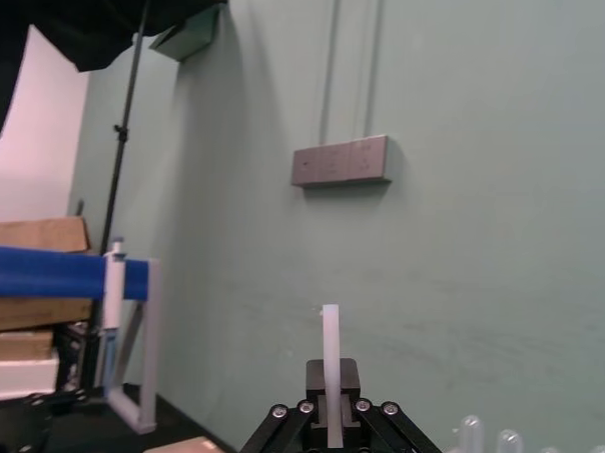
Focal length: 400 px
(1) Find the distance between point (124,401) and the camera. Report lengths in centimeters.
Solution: about 69.8 centimeters
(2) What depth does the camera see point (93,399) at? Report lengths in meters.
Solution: about 0.445 meters
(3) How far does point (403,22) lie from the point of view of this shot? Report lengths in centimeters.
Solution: about 83.1 centimeters
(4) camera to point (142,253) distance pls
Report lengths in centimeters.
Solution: about 156.1 centimeters
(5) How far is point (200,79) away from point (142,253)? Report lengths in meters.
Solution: about 0.704 meters
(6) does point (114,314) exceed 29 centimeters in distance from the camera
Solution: yes
